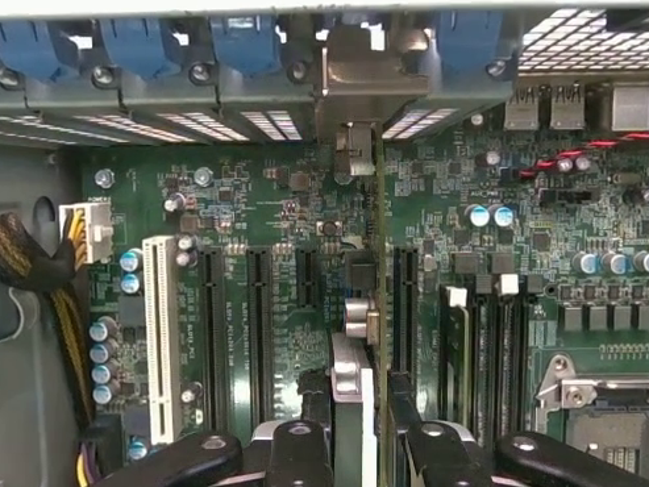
The silver processor socket at x=619, y=398 has a depth from the camera of 224 millimeters.
The estimated depth of point x=225, y=227 from the camera is 217 millimeters.
Point x=308, y=344 is at a depth of 223 millimeters.
Comparing how far point x=190, y=463 and point x=182, y=408 are from the camera, the nearer is point x=190, y=463.
The image puts point x=195, y=209 at a depth of 217 millimeters.
Point x=70, y=458 has a depth from the camera of 220 millimeters.
The estimated depth of point x=549, y=148 from the camera is 215 millimeters.
